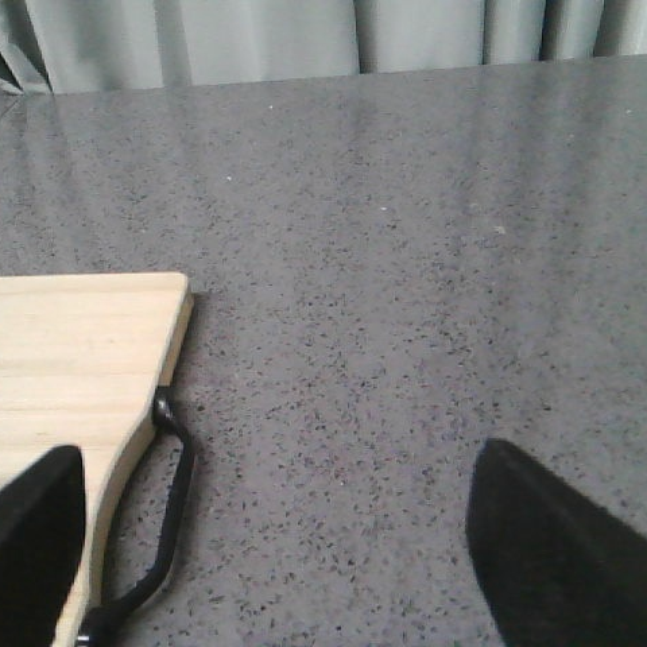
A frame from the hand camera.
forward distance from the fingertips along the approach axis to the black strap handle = 6 centimeters
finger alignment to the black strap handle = left: 6 centimeters; down: 9 centimeters
